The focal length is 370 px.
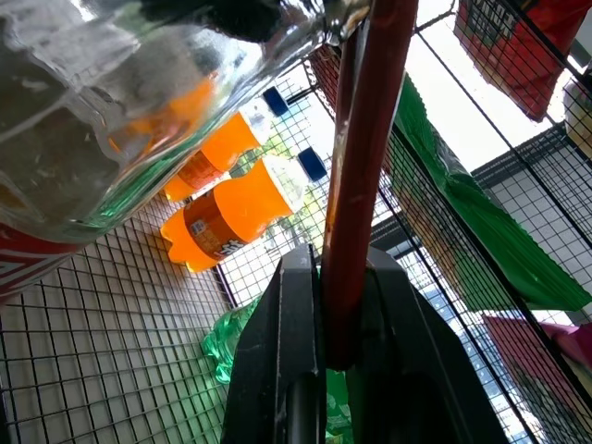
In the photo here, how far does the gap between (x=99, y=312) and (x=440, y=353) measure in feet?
0.689

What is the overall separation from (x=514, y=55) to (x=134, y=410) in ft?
1.224

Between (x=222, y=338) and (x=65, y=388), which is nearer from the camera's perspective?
(x=65, y=388)

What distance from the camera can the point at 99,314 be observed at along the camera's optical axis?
214 millimetres

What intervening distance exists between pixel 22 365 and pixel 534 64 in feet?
1.283

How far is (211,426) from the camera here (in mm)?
255

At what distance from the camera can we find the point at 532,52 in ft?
0.927

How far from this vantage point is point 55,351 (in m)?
0.173

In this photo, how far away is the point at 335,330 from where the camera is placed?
0.070 meters

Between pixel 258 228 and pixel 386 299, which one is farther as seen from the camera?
pixel 258 228

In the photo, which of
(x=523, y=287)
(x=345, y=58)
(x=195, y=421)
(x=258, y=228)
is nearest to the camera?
(x=345, y=58)

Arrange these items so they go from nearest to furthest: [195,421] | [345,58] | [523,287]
[345,58] < [523,287] < [195,421]

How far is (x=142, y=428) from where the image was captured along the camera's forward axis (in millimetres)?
199

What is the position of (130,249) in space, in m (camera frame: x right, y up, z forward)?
(-0.125, -0.022, 0.282)

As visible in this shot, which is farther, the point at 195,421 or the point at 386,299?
the point at 195,421

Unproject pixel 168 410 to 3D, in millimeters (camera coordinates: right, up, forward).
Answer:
(-77, -118, 226)

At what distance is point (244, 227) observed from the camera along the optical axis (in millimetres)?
322

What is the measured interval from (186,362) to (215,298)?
10.5 centimetres

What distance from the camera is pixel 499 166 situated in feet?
2.603

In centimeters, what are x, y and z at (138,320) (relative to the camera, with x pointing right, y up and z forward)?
(-10.3, -6.7, 24.3)

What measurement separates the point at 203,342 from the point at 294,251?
0.819 ft

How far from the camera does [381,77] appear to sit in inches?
2.20

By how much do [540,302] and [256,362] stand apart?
0.149 meters
